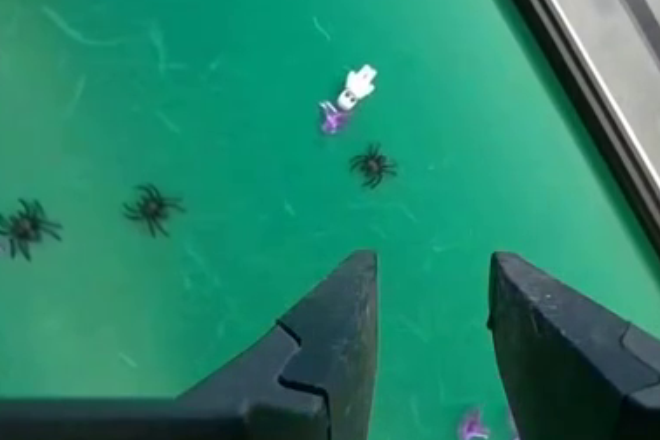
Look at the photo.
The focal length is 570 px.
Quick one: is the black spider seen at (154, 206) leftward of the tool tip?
yes

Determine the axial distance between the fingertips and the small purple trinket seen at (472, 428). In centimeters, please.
19.4 cm

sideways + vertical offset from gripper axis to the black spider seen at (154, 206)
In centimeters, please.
15.6 cm left, then 7.5 cm down

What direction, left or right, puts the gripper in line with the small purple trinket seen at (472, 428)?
right

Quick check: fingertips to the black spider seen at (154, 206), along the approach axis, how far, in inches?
8.8 in

